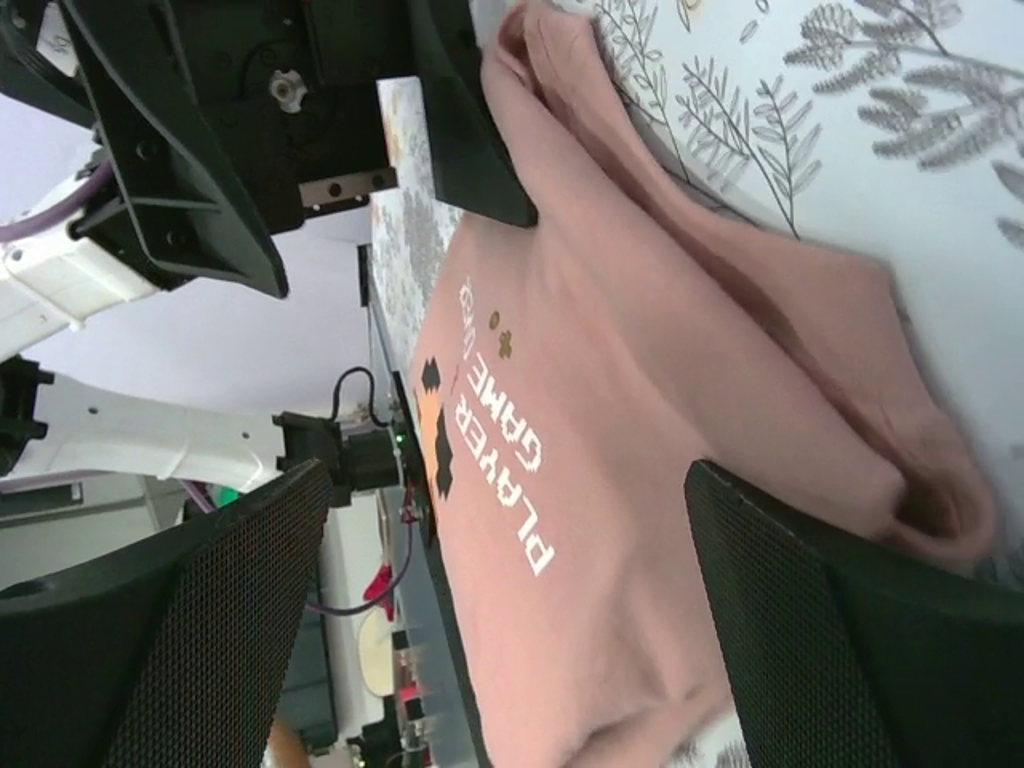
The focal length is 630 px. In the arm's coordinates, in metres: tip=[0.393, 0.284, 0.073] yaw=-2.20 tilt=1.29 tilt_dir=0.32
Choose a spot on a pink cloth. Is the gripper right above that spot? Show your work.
Pink cloth: at (613, 344)
Going straight down, the gripper lands at: (655, 451)
Gap right in the picture ≈ -0.021 m
Gap up in the picture ≈ 0.023 m
Picture right, in the arm's axes = (cos(yaw), sin(yaw)) = (cos(-2.20), sin(-2.20)) = (-0.589, -0.808)
Picture up, in the arm's axes = (-sin(yaw), cos(yaw)) = (0.808, -0.589)
Move = gap right × picture right + gap up × picture up = -0.021 × (-0.589, -0.808) + 0.023 × (0.808, -0.589) = (0.031, 0.003) m
New position = tip + move = (0.393, 0.284) + (0.031, 0.003) = (0.424, 0.287) m
Length of the move = √(0.031² + 0.003²) = 0.031 m
Lined up (within 0.02 m)? 0.031 ≥ 0.02, so no
